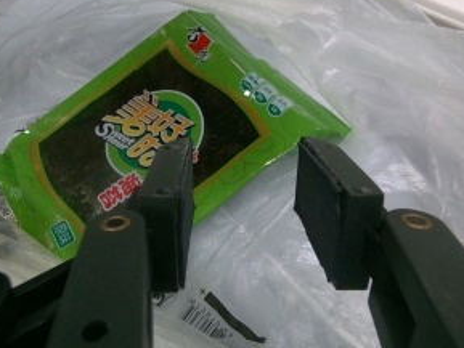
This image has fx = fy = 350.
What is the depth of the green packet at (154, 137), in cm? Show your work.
Physical size ~ 14.6 cm
Edge pixels: (17, 219), (272, 69)
Size in the image = sqrt((272 - 17)**2 + (219 - 69)**2) = 296 px
Distance = focal length * physical size / size in the image = 350 * 14.6 / 296 = 17.3 cm
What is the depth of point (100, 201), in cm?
15.9
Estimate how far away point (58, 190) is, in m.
0.166
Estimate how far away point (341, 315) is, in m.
0.132
